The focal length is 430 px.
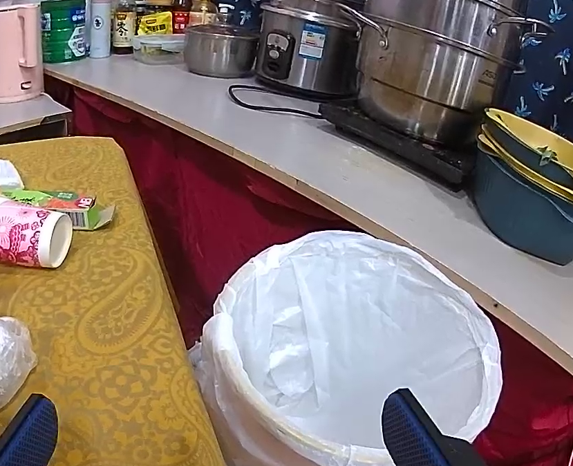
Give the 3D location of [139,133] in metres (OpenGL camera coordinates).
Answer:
(-0.299, 0.212, -0.840)

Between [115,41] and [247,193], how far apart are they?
733 millimetres

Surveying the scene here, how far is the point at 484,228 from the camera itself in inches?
21.79

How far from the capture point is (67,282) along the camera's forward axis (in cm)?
34.3

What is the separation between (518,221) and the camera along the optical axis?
0.502 meters

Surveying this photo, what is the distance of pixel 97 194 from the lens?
0.483 m

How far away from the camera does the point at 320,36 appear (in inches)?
32.56

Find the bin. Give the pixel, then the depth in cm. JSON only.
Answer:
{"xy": [357, 342], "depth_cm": 48.6}

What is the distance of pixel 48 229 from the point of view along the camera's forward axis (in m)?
0.329

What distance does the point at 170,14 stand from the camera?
43.78 inches

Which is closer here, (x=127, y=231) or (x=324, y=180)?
(x=127, y=231)

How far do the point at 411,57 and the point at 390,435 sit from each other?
0.614 meters

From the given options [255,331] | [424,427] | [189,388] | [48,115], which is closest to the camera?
[424,427]

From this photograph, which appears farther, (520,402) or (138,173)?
(138,173)

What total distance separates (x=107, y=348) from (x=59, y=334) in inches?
1.65

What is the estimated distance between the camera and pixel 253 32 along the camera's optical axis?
0.955 m

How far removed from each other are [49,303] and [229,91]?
23.95 inches

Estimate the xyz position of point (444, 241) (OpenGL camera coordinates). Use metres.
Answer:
(0.189, -0.007, -0.487)
